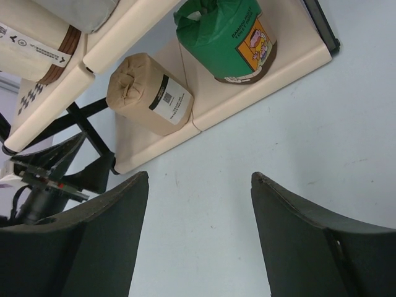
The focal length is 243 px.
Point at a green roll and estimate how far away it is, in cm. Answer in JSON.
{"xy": [232, 37], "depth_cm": 29.1}
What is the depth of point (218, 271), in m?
0.351
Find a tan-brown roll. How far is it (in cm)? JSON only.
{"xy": [148, 93], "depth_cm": 36.1}
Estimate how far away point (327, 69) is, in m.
0.330
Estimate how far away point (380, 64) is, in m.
0.291
